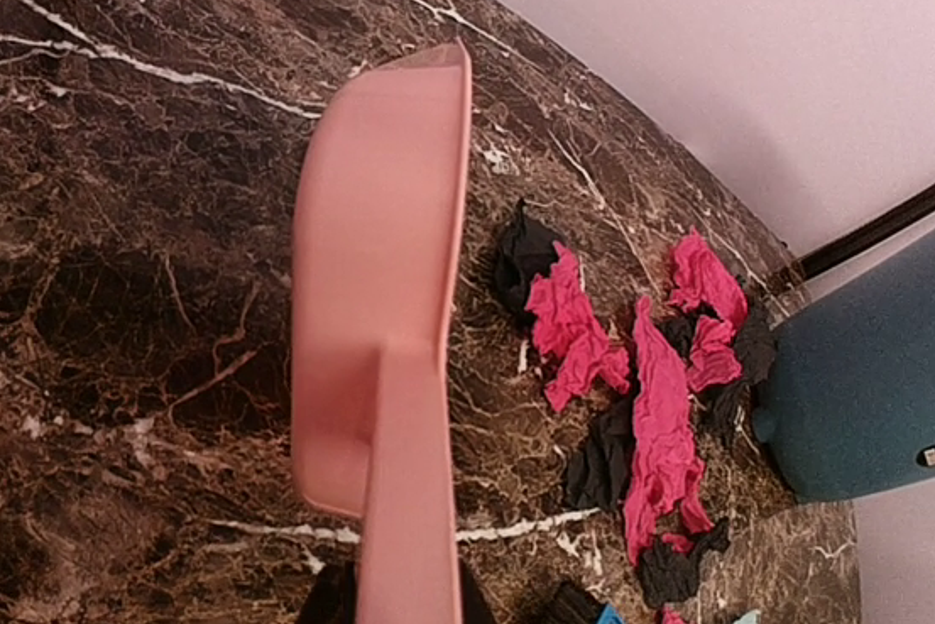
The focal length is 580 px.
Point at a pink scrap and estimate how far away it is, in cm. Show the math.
Location: (567, 333)
Endpoints: (554, 264), (591, 387)
Size in pixels = √((591 - 554)² + (387 - 264)²) = 128 px
Actual size ≈ 7.9 cm
Distance from the camera = focal length × actual size / size in pixels = 580 × 7.9 / 128 = 35.8 cm
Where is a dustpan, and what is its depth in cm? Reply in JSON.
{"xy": [379, 212], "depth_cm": 10.9}
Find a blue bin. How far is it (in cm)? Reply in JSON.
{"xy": [844, 418], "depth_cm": 37.8}
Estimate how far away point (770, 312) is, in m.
0.612
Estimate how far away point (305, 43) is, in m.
0.354
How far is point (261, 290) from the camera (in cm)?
26.2
